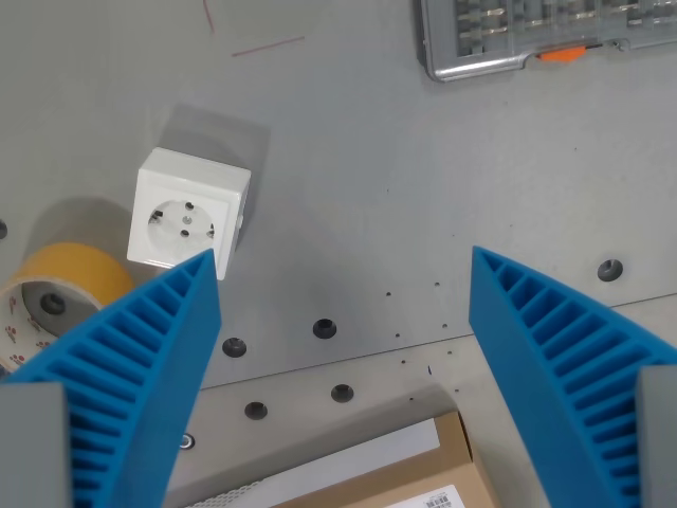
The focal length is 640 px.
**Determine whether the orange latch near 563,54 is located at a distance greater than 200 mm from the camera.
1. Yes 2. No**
1.

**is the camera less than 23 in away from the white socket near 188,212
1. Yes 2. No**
1.

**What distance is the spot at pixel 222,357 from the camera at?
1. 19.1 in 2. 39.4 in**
1.

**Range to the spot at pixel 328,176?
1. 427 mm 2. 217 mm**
1.

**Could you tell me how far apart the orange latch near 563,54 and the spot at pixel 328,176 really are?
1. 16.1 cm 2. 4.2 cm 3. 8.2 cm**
1.

